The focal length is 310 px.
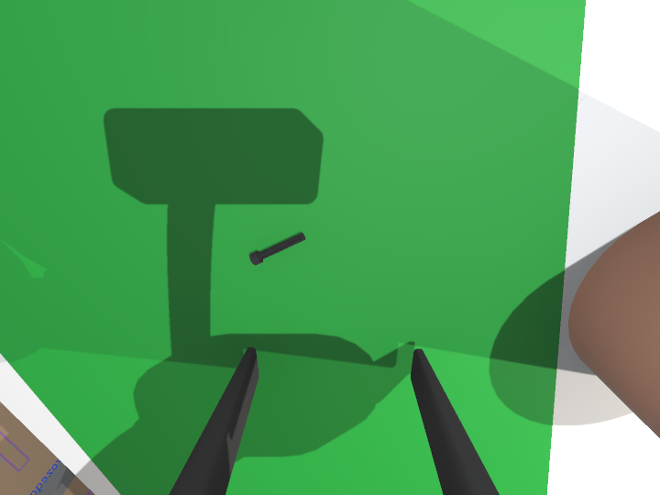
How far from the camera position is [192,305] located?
125 mm

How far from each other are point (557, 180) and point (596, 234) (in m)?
0.028

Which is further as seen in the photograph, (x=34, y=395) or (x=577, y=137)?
(x=34, y=395)

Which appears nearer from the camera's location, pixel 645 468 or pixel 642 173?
pixel 642 173

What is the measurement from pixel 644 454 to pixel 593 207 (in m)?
0.151

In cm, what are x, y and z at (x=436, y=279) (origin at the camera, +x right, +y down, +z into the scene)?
(4.1, 1.2, 12.0)

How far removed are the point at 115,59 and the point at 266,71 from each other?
44 mm

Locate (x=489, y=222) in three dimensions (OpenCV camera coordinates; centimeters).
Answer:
(5.6, -0.9, 11.0)

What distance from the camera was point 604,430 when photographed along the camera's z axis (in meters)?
0.155

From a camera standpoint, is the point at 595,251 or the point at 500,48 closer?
the point at 500,48

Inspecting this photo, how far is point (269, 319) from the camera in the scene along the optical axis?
0.127m

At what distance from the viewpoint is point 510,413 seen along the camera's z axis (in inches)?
5.88

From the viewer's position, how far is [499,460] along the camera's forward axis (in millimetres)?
164

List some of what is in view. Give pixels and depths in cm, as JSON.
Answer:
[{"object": "bolt", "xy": [275, 249], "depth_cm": 11.1}]

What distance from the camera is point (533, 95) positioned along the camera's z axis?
94 mm

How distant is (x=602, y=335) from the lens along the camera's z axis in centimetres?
11.0

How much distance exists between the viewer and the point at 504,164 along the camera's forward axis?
0.335ft

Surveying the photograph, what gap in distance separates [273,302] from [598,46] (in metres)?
0.132
